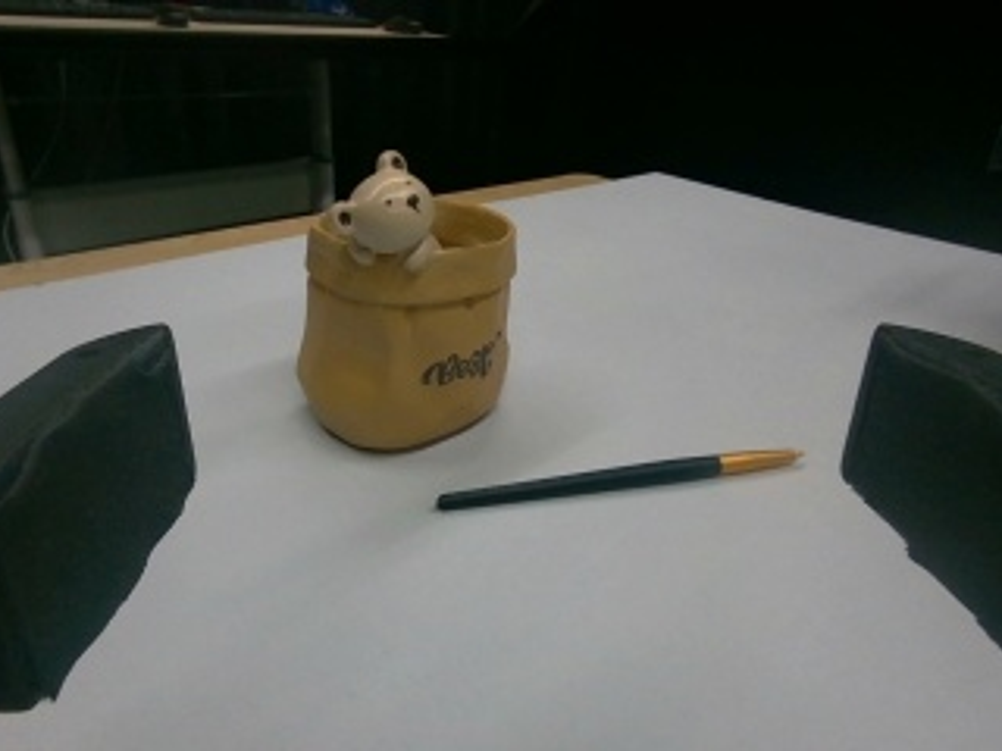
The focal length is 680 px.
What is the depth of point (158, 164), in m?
1.886
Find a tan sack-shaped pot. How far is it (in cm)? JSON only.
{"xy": [408, 342], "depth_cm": 23.7}
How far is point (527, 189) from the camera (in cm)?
71.6
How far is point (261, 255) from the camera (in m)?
0.438
